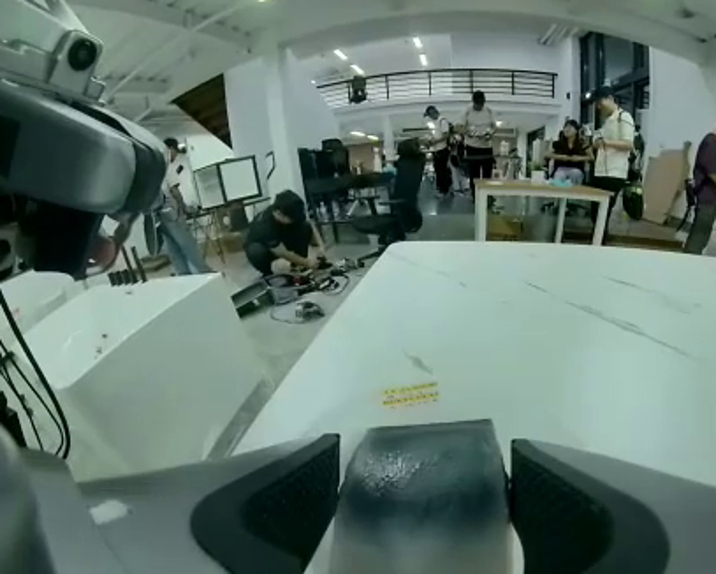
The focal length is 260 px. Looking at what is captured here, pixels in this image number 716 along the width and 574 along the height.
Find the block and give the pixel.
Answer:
(419, 537)

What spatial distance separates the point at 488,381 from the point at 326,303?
77.47 inches

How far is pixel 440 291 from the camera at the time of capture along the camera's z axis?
29.3 centimetres

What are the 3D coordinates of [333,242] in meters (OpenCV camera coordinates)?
(-0.353, -0.630, 3.836)

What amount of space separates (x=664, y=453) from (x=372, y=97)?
640.3 centimetres

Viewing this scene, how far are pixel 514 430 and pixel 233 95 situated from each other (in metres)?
4.783

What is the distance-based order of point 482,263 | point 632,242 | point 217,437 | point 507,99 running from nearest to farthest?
point 482,263 < point 217,437 < point 632,242 < point 507,99

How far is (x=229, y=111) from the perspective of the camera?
3.565 metres

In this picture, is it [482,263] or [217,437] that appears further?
[217,437]

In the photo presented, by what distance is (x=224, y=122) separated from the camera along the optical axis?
15.754 ft

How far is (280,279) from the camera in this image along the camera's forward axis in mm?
2455

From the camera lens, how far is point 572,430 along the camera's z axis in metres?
0.107

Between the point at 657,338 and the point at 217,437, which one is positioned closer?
the point at 657,338

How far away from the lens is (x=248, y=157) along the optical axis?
2.844 metres

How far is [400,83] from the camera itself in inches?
187.20

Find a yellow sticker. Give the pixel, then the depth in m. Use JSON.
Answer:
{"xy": [409, 393], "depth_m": 0.165}

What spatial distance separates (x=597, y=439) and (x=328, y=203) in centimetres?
361.7

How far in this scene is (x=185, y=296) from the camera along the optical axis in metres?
1.037

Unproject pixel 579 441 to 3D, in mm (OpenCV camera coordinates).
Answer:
(119, 86, 99)
